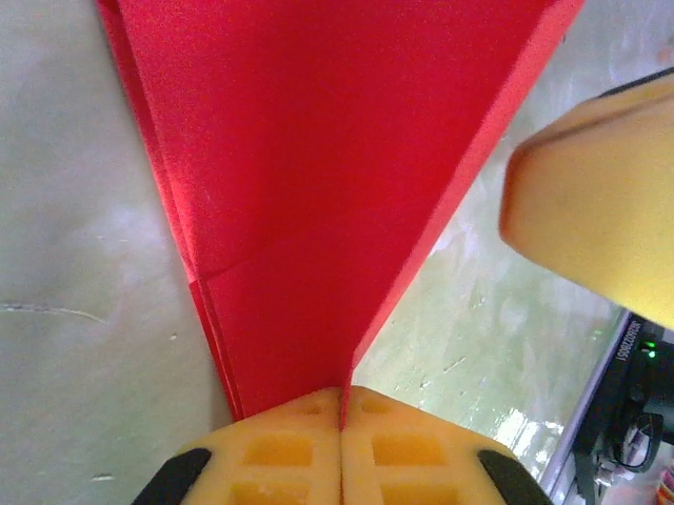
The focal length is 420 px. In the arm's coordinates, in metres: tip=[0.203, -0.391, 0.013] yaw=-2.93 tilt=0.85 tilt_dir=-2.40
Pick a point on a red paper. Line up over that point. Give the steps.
Red paper: at (316, 189)
Where the gripper would land: (341, 381)
Error right in the picture ~ -0.016 m
Error up in the picture ~ 0.042 m
Picture right, in the arm's axes = (cos(yaw), sin(yaw)) = (cos(-2.93), sin(-2.93)) = (-0.978, -0.210)
Picture up, in the arm's axes = (-sin(yaw), cos(yaw)) = (0.210, -0.978)
Move = error right * picture right + error up * picture up = -0.016 * (-0.978, -0.210) + 0.042 * (0.210, -0.978) = (0.024, -0.038) m
Target = tip + move = (0.203, -0.391) + (0.024, -0.038) = (0.227, -0.429) m
Length of the move = sqrt(0.024**2 + (-0.038)**2) = 0.045 m
Lined up to begin with (within 0.02 m)? 0.045 >= 0.02, so no
